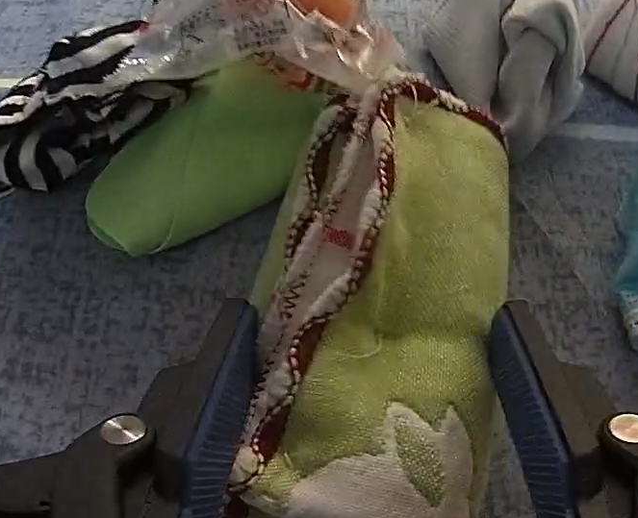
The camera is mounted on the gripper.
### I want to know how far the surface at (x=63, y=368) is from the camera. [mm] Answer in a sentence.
It's about 135mm away.

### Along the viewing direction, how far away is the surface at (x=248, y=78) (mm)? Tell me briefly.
Somewhere near 148mm.

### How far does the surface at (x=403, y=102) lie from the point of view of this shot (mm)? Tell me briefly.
Depth: 137mm.

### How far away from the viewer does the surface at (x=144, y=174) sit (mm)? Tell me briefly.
Approximately 154mm.

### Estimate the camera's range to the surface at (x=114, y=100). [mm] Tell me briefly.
142mm, roughly.

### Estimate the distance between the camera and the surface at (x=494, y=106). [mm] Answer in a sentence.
The surface at (x=494, y=106) sits about 160mm away.

